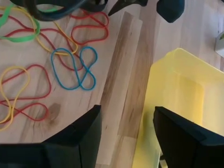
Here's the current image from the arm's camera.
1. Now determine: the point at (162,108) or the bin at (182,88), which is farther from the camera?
the bin at (182,88)
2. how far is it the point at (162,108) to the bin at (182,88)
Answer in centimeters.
roughly 26.5 centimeters
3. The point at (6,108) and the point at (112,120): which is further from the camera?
the point at (112,120)
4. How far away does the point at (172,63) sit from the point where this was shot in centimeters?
roughly 24.7 centimeters
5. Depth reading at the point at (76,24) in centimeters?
roughly 24.8 centimeters
